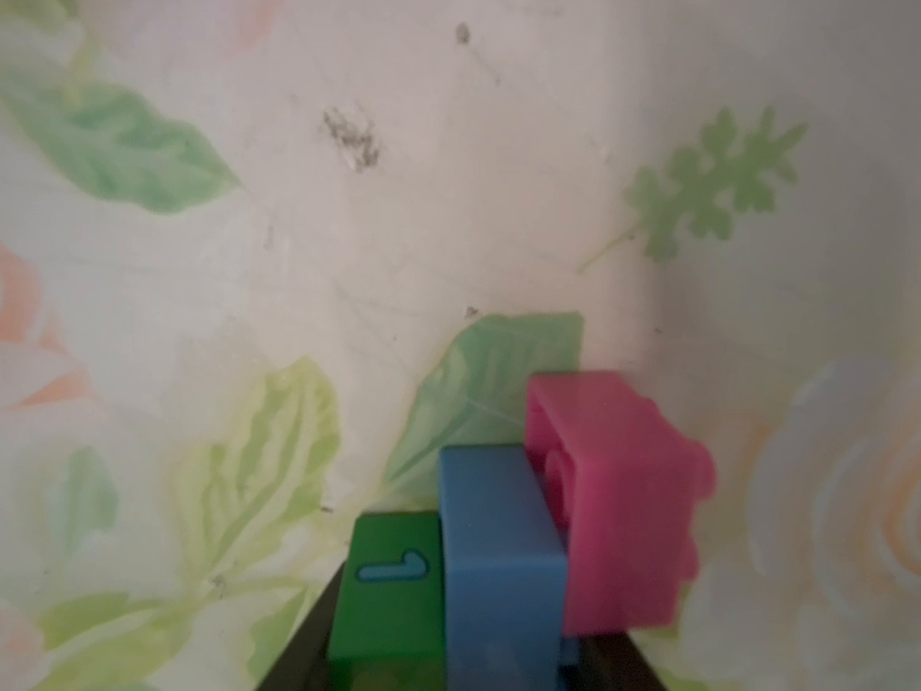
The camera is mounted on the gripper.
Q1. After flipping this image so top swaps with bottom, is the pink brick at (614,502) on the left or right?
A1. right

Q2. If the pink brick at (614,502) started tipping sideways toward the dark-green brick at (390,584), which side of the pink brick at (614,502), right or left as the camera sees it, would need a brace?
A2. left

